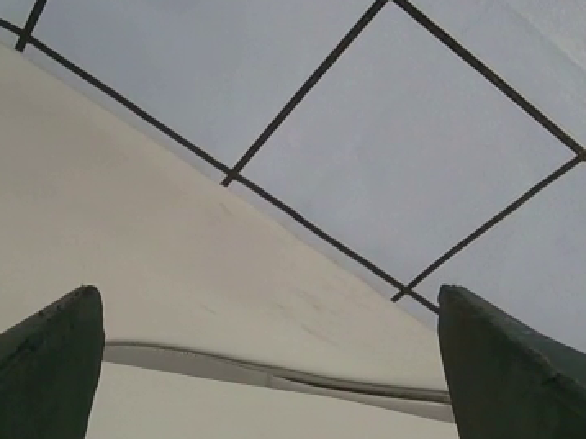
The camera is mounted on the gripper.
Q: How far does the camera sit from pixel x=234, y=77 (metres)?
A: 0.208 m.
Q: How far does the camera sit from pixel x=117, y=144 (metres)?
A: 0.231 m.
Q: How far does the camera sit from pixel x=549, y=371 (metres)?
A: 0.093 m.
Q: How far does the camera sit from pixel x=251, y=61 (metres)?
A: 0.203 m.
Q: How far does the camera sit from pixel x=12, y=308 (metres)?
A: 0.299 m.
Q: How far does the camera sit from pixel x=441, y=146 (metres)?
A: 0.213 m.
